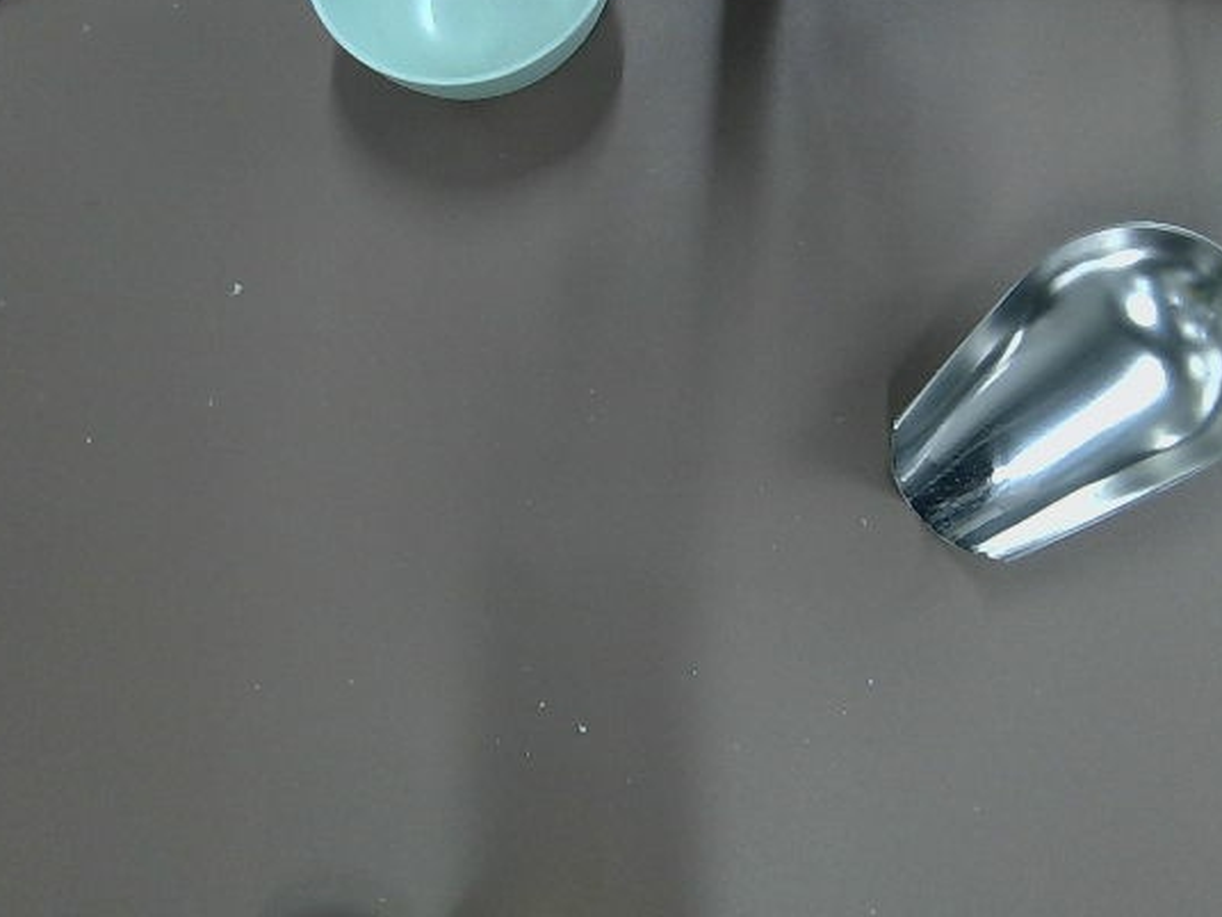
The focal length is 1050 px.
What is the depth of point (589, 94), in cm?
47.9
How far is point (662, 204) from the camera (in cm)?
46.6
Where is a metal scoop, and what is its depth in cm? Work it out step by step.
Pixel: (1120, 368)
Edges: (1085, 235), (1199, 469)
Size in pixels = sqrt((1199 - 1085)^2 + (469 - 235)^2) = 260 px
Real size: about 9.8 cm
Distance = focal length * real size / size in pixels = 1050 * 9.8 / 260 = 39.6 cm
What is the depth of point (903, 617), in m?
0.427
